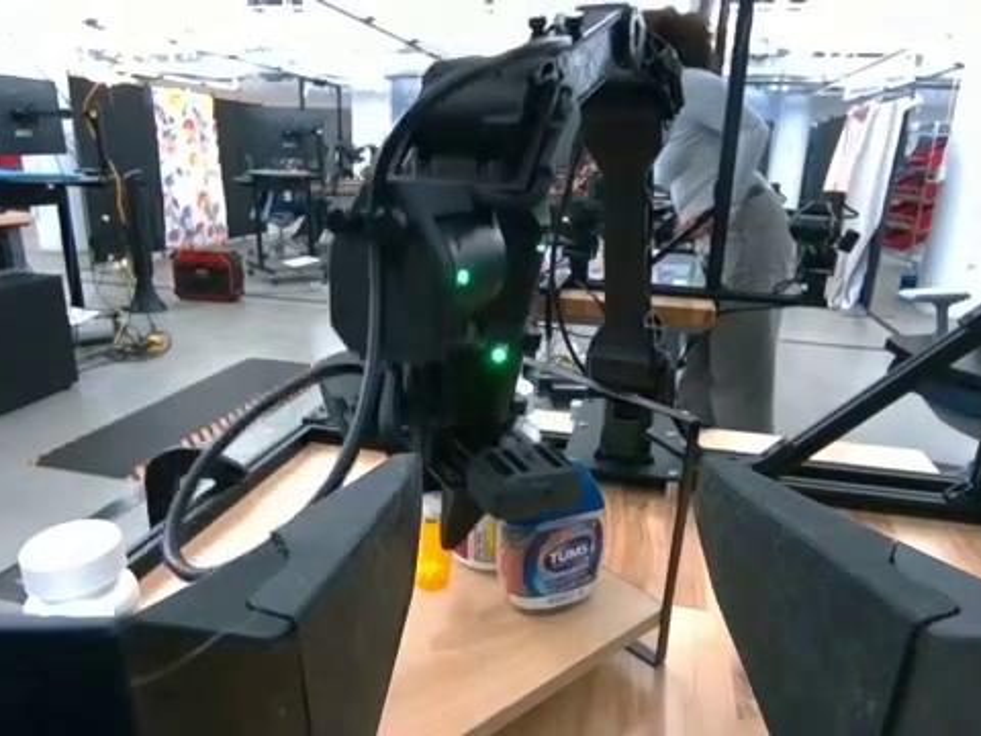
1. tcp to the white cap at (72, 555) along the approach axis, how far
Approximately 174 millimetres.
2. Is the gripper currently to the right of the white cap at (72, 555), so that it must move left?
Yes.
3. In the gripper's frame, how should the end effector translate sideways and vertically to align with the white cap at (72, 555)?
226 millimetres left, 138 millimetres down.
